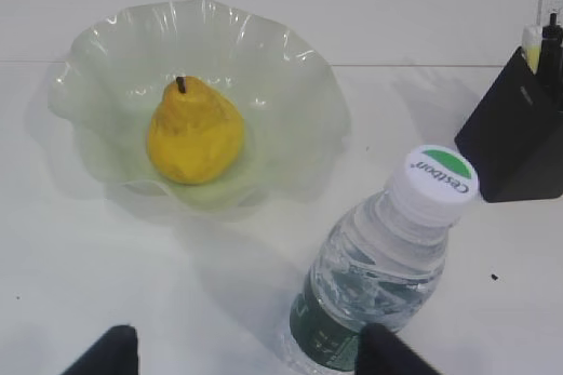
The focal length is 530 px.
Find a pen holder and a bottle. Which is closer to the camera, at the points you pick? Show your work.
Pen holder: pixel (522, 145), depth ≈ 40.2 cm
Bottle: pixel (378, 267), depth ≈ 24.2 cm
Depths: 24.2 < 40.2
Closer to the camera: bottle
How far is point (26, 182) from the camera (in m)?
0.393
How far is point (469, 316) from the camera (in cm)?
38.4
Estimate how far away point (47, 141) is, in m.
0.418
